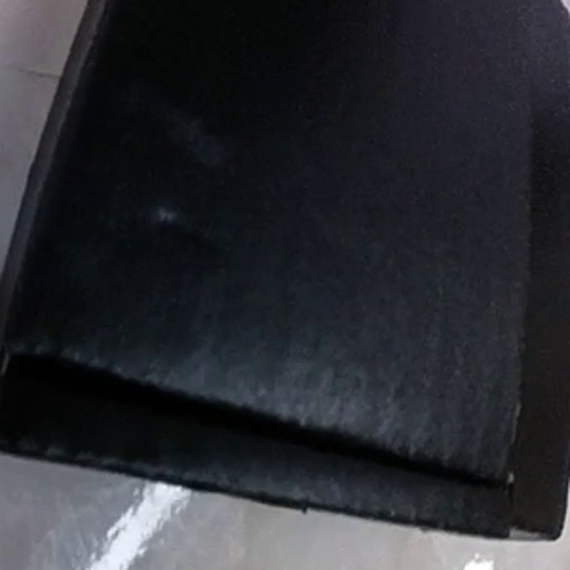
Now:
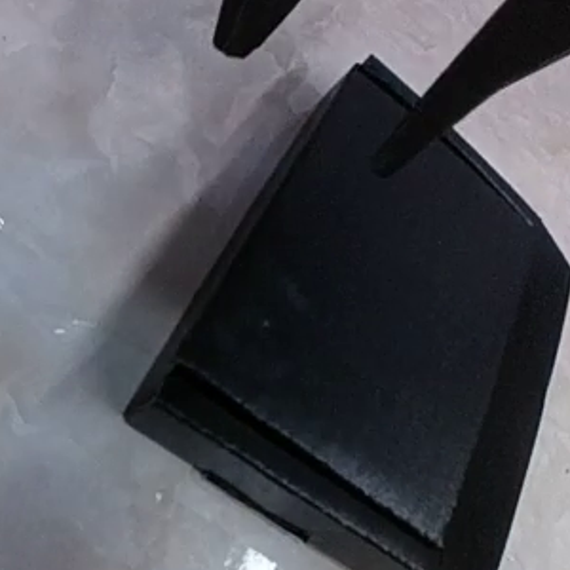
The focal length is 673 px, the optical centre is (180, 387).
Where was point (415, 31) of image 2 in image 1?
out of view
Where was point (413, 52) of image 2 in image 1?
out of view
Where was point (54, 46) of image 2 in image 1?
out of view
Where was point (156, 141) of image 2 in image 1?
out of view
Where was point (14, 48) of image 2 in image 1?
out of view
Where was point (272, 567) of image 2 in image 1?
hidden
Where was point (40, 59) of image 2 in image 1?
out of view
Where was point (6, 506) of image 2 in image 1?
out of view
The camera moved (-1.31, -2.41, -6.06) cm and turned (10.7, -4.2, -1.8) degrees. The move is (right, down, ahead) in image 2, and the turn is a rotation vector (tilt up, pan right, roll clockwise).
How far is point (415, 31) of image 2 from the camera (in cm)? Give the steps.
Same point in image 1: out of view, so can't triangulate
Depth by eye ≈ 23.9 cm
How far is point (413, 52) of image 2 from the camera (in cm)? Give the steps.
Same point in image 1: out of view, so can't triangulate
Depth by eye ≈ 23.4 cm
